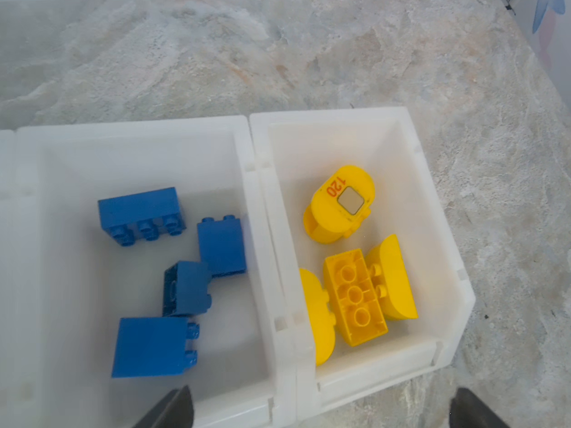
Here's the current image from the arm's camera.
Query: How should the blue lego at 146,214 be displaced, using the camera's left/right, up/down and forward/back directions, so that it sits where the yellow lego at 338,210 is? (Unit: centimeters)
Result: right by 13.2, up by 0.5, forward by 3.7
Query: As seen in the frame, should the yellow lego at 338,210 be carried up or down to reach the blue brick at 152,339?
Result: down
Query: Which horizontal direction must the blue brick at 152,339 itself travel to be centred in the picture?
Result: right
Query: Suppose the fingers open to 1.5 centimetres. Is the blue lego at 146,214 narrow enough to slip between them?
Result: no
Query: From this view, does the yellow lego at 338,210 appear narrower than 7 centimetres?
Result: yes
